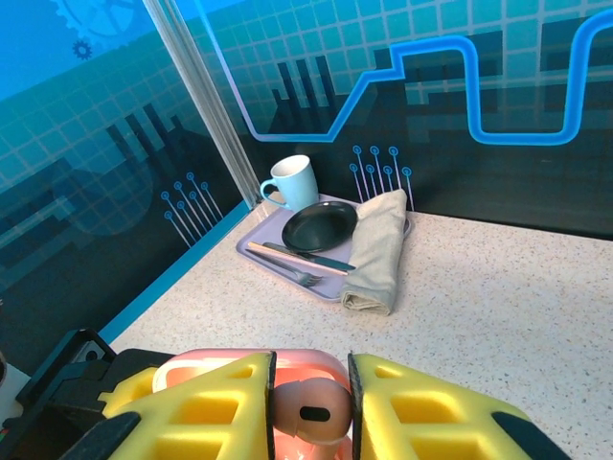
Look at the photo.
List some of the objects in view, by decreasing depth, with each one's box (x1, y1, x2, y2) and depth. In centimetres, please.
knife: [247, 242, 348, 276], 74.6 cm
light blue mug: [261, 155, 319, 212], 73.9 cm
black plate: [282, 201, 357, 252], 73.3 cm
knife: [262, 242, 355, 271], 64.6 cm
fork: [245, 248, 323, 288], 63.6 cm
beige cloth napkin: [341, 190, 407, 315], 63.0 cm
purple tray: [236, 195, 411, 302], 60.4 cm
pink plastic container: [152, 349, 352, 460], 10.3 cm

